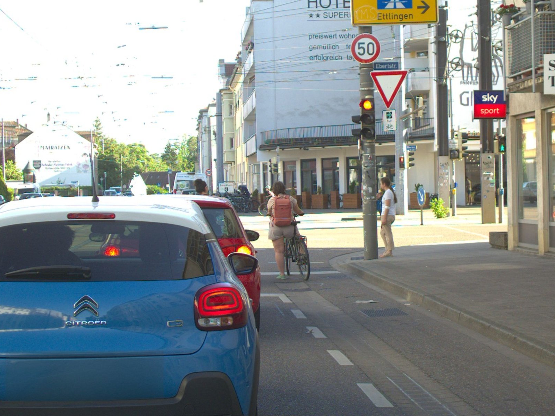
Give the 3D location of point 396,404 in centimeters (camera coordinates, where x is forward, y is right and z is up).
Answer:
(866, 87, -142)

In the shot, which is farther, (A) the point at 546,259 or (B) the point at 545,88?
(A) the point at 546,259

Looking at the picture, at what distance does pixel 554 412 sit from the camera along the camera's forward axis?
811 cm

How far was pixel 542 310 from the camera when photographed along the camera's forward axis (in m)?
13.0

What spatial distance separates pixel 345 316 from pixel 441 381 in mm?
5195

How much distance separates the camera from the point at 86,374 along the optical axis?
18.2 feet

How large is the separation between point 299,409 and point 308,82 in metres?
66.3

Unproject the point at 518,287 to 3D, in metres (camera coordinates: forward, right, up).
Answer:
(15.83, 3.20, -1.05)

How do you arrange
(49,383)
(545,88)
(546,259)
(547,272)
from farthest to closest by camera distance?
(546,259) → (545,88) → (547,272) → (49,383)

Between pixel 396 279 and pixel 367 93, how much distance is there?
187 ft

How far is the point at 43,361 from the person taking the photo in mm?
5542

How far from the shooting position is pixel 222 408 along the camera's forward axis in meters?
5.63

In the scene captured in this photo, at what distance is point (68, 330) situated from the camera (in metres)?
5.55

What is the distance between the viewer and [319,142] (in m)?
68.5

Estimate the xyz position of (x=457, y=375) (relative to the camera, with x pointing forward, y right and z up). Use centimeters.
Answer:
(971, 146, -136)

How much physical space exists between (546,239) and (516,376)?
42.1 ft

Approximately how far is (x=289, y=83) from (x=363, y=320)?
198 ft

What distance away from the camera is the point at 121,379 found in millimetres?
5536

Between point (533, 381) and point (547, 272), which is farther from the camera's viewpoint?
point (547, 272)

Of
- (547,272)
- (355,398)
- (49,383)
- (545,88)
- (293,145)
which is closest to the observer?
(49,383)

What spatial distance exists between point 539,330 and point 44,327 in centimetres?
698

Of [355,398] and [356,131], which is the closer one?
[355,398]

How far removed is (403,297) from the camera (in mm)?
16445
